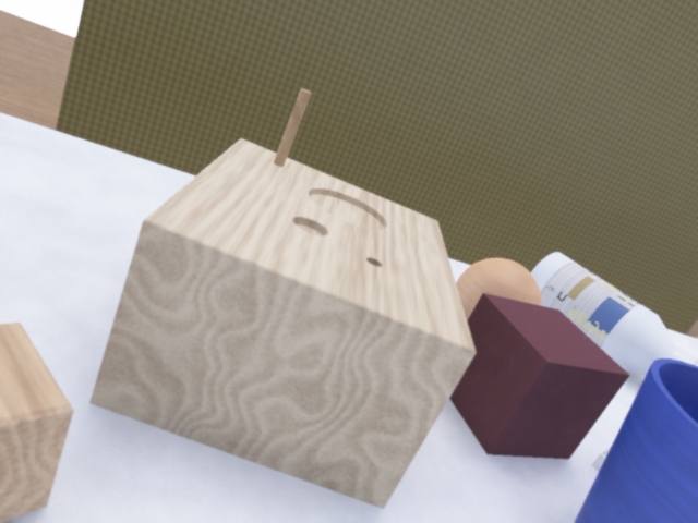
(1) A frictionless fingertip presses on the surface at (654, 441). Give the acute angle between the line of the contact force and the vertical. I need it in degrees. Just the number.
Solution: 81
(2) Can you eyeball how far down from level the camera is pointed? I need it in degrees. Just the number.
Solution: 22
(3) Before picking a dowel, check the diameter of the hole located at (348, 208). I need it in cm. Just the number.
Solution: 4.0
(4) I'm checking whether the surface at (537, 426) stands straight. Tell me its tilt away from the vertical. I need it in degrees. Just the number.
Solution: 0
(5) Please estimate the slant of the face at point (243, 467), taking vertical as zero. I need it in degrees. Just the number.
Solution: 90
